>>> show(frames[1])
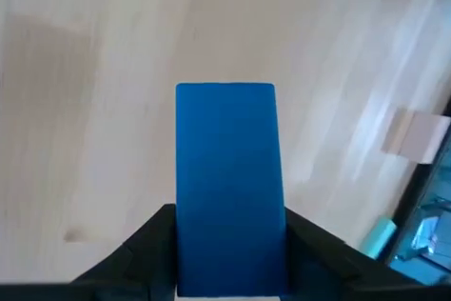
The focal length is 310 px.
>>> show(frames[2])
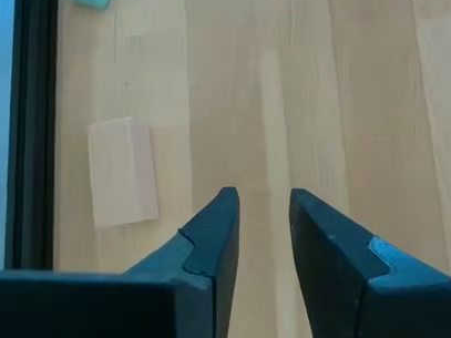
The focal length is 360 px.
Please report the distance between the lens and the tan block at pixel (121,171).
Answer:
The distance between the lens and the tan block at pixel (121,171) is 19.9 cm.
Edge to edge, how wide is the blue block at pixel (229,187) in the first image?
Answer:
The blue block at pixel (229,187) in the first image has a width of 2.9 cm.
